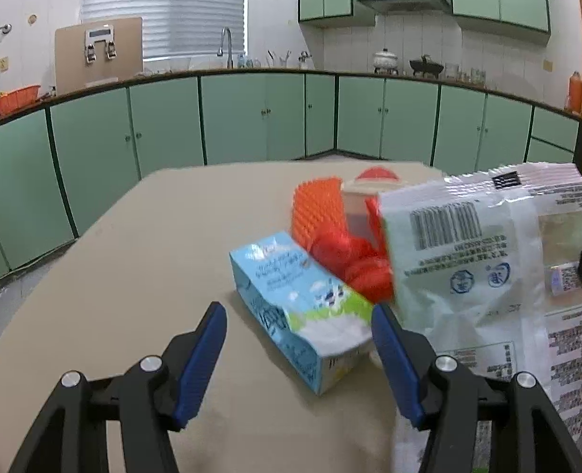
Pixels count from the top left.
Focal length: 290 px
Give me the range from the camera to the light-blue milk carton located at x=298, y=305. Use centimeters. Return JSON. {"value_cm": 17.0}
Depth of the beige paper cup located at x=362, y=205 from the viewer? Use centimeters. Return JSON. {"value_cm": 20.9}
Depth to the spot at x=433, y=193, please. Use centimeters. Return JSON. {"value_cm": 12.3}
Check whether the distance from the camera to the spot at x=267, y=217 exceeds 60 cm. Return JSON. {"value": false}
